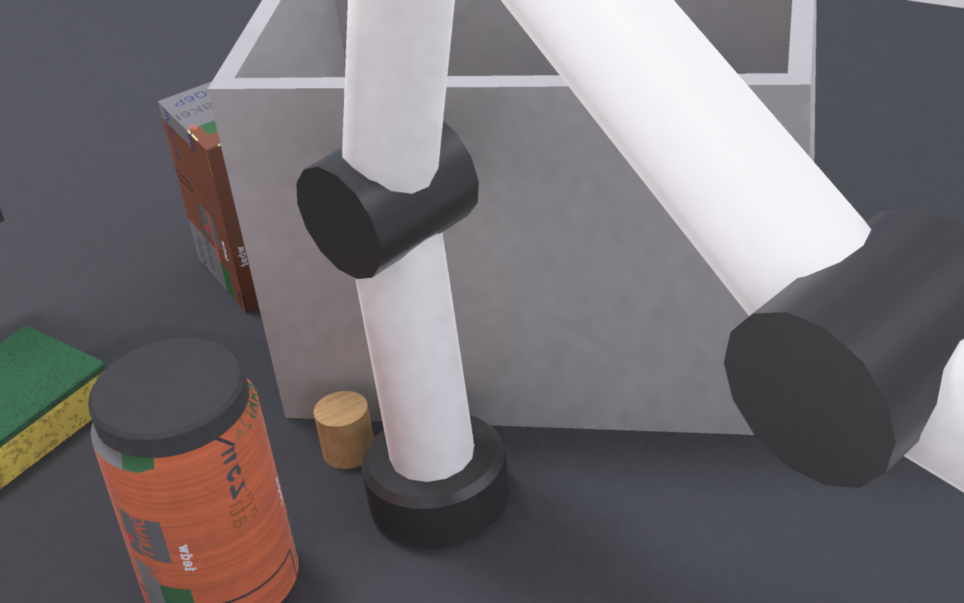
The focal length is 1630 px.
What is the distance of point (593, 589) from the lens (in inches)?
32.37

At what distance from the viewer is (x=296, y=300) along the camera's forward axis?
2.959 ft

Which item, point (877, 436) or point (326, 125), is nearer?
point (877, 436)

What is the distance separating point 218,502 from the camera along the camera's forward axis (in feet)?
2.532

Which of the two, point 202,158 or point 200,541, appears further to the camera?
point 202,158

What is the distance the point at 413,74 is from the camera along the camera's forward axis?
0.689m

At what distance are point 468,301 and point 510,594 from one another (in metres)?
0.159

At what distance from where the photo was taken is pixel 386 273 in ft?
2.526

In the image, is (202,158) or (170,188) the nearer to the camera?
(202,158)

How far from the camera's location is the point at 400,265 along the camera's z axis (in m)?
0.767

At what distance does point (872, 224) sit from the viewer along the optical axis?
0.487 metres

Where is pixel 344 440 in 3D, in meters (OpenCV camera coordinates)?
(-0.076, 0.077, 0.904)

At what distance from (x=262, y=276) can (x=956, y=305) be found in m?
0.505

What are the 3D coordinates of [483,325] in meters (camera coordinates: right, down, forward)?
(0.001, 0.013, 0.889)

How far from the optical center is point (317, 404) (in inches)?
36.01

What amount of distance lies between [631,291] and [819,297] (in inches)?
15.89

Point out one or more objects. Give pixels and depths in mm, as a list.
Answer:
- cylinder (343, 428): 899 mm

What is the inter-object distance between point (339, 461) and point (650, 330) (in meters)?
0.190
